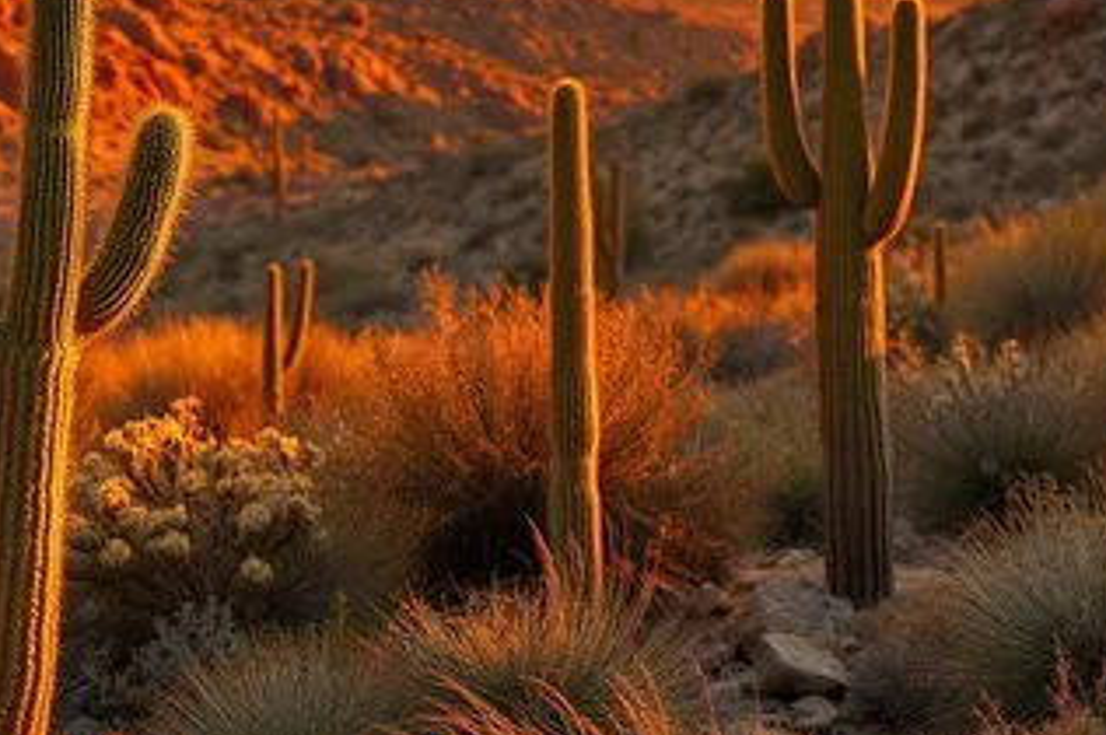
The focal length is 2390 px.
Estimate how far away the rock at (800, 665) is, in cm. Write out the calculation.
Opposite edges: (752, 665), (844, 665)
True span: about 34.4 cm
Span in the image = 844 - 752 = 92 px
Depth = focal length * true span / span in the image = 2390 * 34.4 / 92 = 893.7 cm
